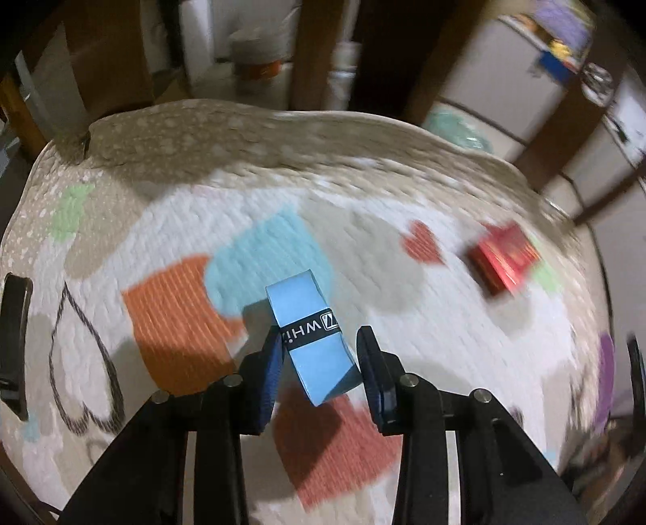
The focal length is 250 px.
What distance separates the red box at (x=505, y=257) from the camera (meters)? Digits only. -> 0.170
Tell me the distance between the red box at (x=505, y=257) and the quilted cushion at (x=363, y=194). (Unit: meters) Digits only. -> 0.136
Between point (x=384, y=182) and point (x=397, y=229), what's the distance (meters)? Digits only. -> 0.048
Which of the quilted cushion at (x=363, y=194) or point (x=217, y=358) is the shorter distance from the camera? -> point (x=217, y=358)
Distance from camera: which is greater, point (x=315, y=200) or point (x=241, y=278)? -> point (x=315, y=200)
